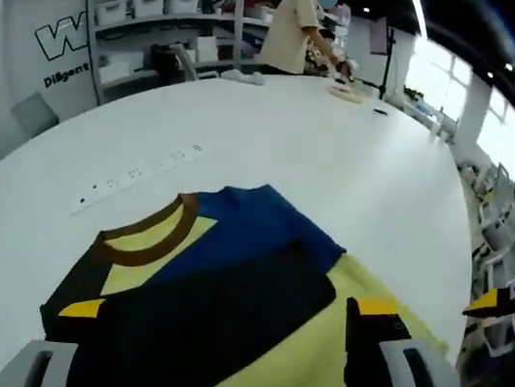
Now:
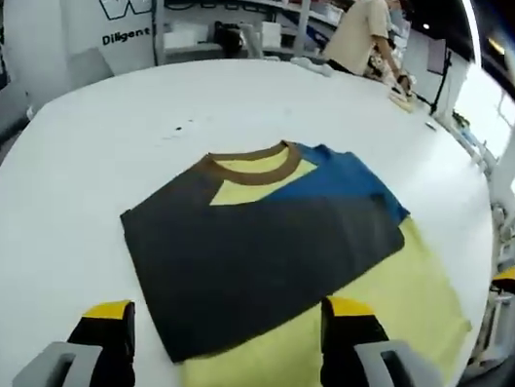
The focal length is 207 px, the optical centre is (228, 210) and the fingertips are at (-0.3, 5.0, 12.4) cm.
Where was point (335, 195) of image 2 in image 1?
[235, 258]
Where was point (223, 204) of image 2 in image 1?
[110, 293]
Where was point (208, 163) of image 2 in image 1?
[100, 244]
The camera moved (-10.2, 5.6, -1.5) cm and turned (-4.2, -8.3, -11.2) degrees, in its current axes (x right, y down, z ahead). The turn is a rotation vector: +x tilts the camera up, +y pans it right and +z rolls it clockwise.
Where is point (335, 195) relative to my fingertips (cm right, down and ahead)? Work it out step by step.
Same point in image 1: (235, 258)
Lens distortion: too large to triangulate
Depth ≈ 22.8 cm
Right of the camera ≈ 13.1 cm
Down from the camera ≈ -1.9 cm
From the fingertips = (right, down, depth) − fingertips = (13.1, -1.9, 22.8) − (-0.3, 5.0, 12.4) = (13.4, -6.9, 10.4) cm
Between the fingers? no
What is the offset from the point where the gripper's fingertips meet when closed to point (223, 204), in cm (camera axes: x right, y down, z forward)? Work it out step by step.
Same point in image 1: (110, 293)
Lens distortion: too large to triangulate
Depth ≈ 21.3 cm
Right of the camera = (x − centre x) × depth ÷ focal length = (223 − 228) × 21.3 ÷ 207 = -0.5 cm
Down from the camera = (y − centre y) × depth ÷ focal length = (204 − 210) × 21.3 ÷ 207 = -0.6 cm
From the fingertips = (right, down, depth) − fingertips = (-0.5, -0.6, 21.3) − (-0.3, 5.0, 12.4) = (-0.2, -5.6, 8.9) cm
Between the fingers? no
